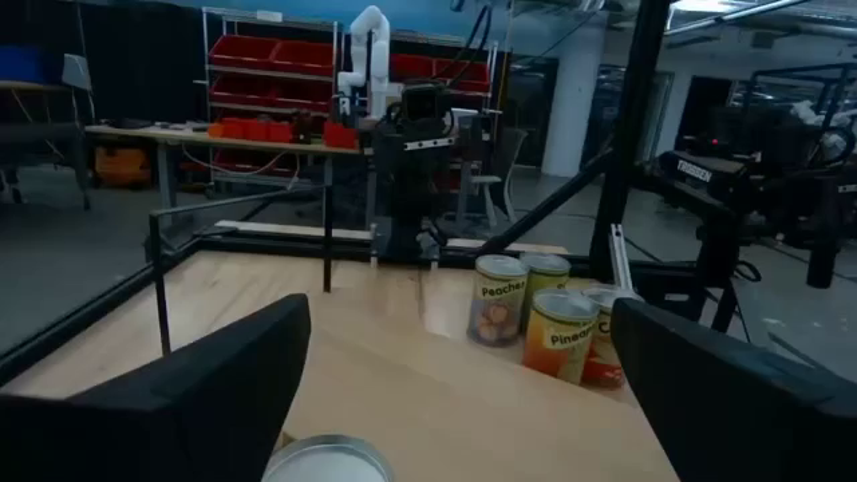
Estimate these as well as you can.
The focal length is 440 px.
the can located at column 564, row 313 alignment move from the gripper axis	right: 4.8 inches and down: 6.2 inches
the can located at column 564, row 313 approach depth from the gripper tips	11.3 inches
